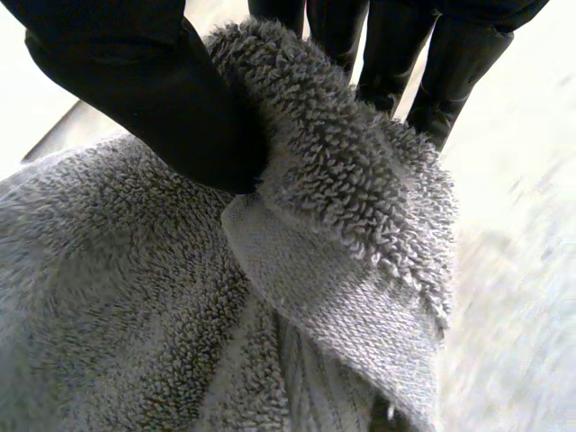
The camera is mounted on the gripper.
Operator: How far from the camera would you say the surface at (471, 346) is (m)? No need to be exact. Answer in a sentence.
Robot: From the lens, the surface at (471, 346) is about 0.57 metres away.
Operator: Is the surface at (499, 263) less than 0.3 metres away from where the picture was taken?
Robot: Nope.
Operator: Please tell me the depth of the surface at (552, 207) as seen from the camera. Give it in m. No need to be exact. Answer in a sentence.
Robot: From where the picture was taken, the surface at (552, 207) is about 0.58 metres away.
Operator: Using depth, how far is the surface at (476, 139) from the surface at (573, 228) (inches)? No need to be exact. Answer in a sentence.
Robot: The distance separating the surface at (476, 139) and the surface at (573, 228) is roughly 8 inches.
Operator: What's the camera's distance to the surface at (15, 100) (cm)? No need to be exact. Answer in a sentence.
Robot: In camera coordinates, the surface at (15, 100) has a depth of 87 centimetres.
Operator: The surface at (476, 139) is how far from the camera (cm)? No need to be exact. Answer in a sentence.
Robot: Looking through the camera, the surface at (476, 139) is about 63 centimetres away.
